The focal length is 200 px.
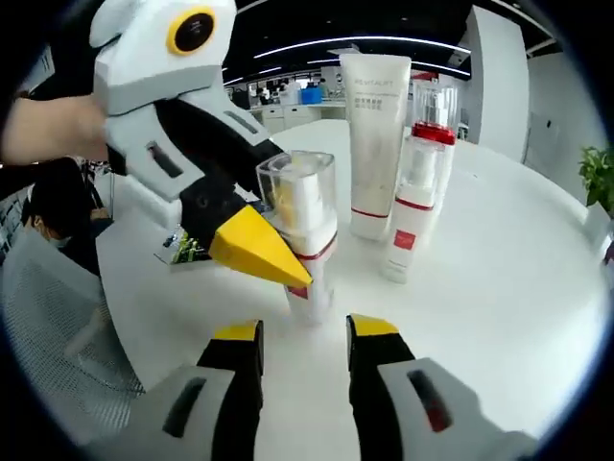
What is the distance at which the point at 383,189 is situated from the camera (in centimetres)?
17.5

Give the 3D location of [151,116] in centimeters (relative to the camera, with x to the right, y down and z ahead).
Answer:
(-7.6, -5.6, 6.5)

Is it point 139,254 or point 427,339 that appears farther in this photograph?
point 139,254

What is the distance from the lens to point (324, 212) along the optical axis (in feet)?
0.28

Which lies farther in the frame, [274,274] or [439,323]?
[439,323]

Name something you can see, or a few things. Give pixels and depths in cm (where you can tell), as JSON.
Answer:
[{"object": "bench", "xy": [499, 279]}, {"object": "held bottle", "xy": [304, 236], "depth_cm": 8.5}]

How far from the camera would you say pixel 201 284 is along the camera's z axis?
0.594 feet

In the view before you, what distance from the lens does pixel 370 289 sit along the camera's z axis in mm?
163

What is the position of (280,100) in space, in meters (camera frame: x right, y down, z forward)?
(-0.377, -1.918, 2.546)

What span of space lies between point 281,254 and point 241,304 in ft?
0.35

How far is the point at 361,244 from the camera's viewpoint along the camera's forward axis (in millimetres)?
209

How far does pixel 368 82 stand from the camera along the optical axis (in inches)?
4.99

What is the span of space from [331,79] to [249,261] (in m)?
5.64

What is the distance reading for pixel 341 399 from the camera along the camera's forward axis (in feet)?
0.31

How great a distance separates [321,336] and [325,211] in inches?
3.94

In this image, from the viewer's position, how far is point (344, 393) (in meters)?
0.10

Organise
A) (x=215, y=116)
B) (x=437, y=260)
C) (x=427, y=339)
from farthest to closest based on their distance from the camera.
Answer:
(x=437, y=260)
(x=427, y=339)
(x=215, y=116)

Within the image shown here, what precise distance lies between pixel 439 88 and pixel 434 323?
185 mm
